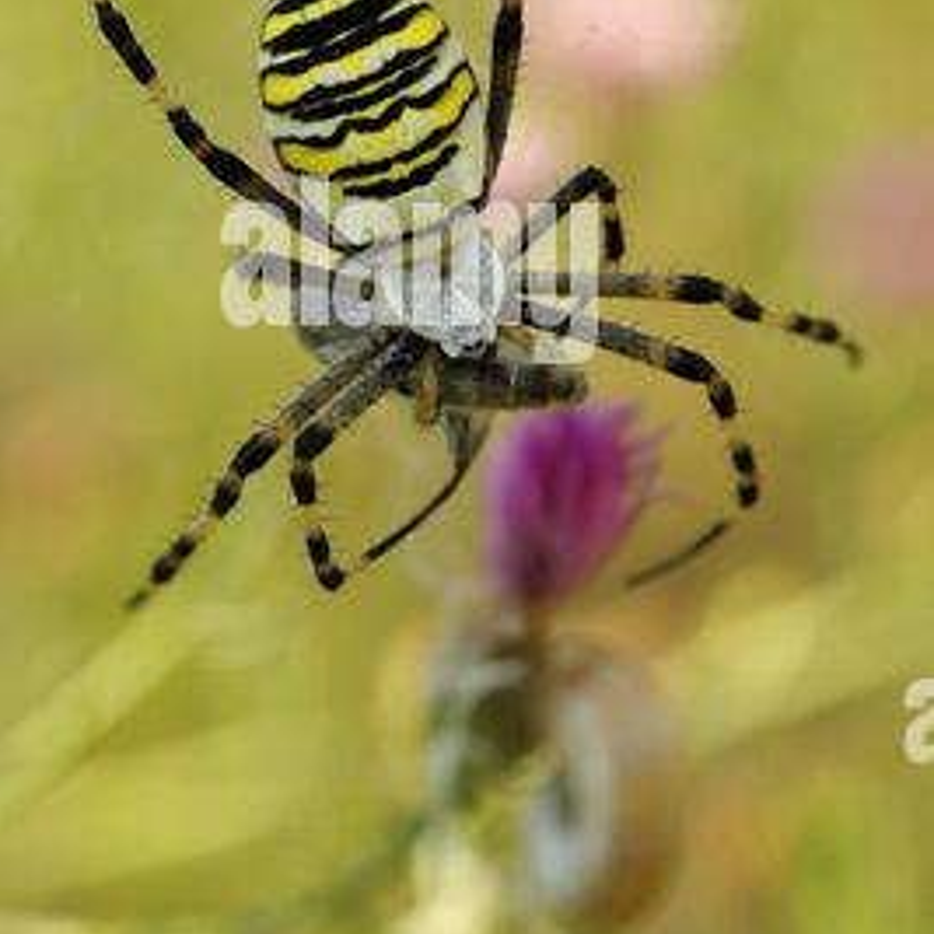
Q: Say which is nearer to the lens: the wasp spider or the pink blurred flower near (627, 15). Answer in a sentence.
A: Pretty sure it's the wasp spider.
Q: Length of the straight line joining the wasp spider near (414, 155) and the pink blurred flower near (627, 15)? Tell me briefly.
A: Approximately 72mm.
